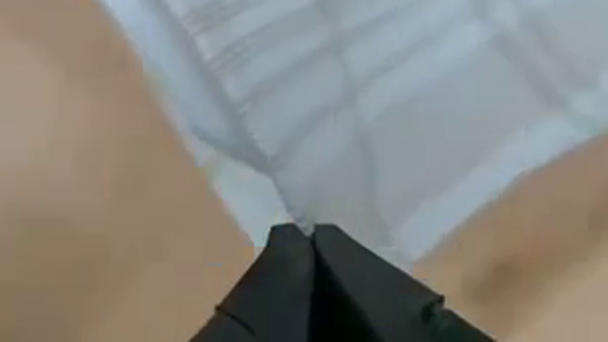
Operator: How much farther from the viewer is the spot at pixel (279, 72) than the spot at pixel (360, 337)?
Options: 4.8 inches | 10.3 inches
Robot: 4.8 inches
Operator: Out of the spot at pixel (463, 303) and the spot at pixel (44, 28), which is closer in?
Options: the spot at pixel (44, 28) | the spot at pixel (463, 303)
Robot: the spot at pixel (44, 28)
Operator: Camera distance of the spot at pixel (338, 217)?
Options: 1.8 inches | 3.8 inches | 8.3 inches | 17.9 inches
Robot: 8.3 inches
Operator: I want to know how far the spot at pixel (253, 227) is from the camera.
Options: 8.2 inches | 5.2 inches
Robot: 8.2 inches
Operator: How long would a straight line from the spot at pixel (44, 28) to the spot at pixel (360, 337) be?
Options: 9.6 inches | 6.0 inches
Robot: 6.0 inches
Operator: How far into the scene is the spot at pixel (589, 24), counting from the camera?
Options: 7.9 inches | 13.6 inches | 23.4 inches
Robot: 7.9 inches
